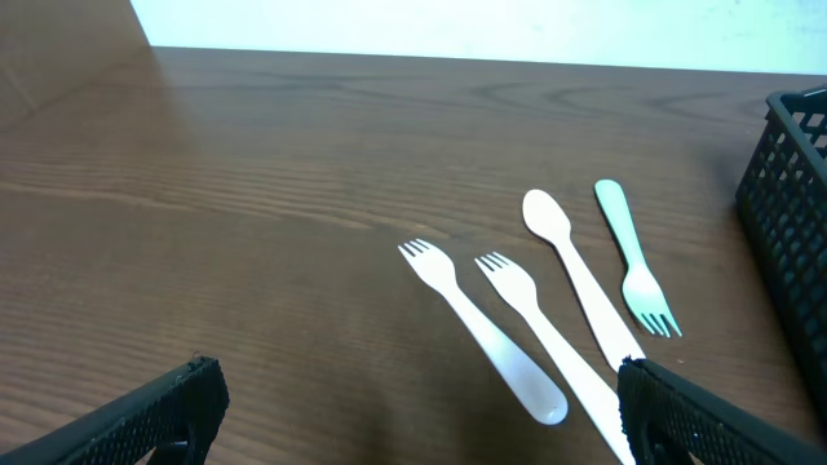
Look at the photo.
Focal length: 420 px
- Compare the black container at (782, 189) and the fork at (535, 389): which is nearer the fingertips?
- the fork
